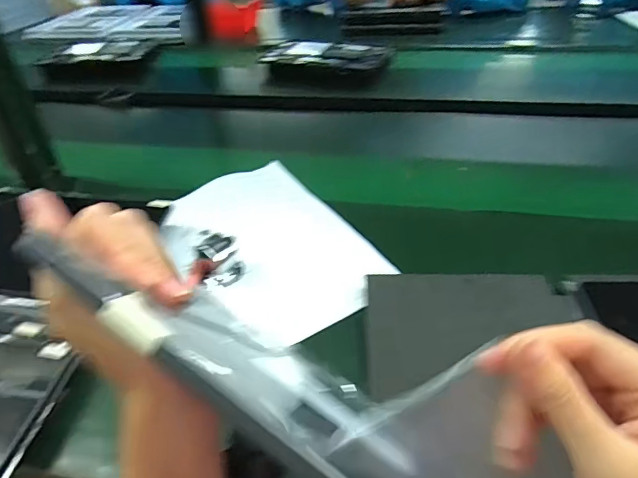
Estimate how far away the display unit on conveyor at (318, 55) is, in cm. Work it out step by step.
Endpoints: (263, 53), (389, 61)
Actual span ≈ 29.3 cm
Span in the image = √((389 − 263)² + (61 − 53)²) = 126 px
Focal length ≈ 460 px
Depth = focal length × actual span / span in the image = 460 × 29.3 / 126 = 107.0 cm
